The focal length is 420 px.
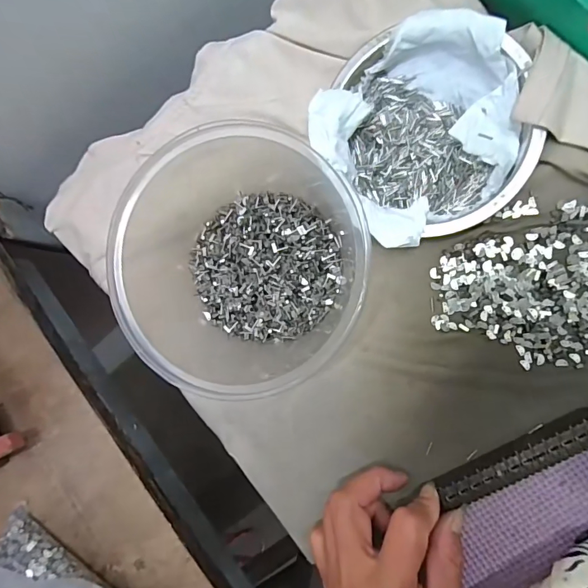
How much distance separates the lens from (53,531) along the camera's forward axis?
0.285 metres

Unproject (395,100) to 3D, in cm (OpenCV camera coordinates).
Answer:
(6.5, -12.3, 26.6)

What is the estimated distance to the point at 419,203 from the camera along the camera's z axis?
0.249 metres

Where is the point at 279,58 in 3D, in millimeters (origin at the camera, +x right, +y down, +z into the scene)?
(-10, -160, 285)

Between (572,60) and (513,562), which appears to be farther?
(513,562)

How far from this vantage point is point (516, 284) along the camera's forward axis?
24.7 cm

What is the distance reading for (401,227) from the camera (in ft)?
0.799

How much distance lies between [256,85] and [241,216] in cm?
9.4

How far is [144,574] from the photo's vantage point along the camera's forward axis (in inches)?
10.83

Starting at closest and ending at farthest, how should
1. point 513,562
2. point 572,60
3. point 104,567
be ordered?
point 572,60 → point 513,562 → point 104,567

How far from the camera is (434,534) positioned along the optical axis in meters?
0.239

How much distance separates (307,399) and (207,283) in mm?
103

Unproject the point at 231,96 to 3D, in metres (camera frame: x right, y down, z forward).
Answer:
(-0.045, -0.140, 0.298)

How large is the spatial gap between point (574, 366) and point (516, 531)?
0.105 m

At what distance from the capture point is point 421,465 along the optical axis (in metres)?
0.261

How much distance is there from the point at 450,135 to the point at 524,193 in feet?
0.182

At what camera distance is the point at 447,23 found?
23.3 centimetres

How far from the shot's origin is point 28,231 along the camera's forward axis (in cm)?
35.0

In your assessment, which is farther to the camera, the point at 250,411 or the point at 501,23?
the point at 250,411

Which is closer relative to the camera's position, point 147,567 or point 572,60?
point 572,60

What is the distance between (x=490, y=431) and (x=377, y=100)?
0.218 meters

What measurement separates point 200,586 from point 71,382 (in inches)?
6.18

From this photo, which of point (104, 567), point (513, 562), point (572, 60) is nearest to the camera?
point (572, 60)
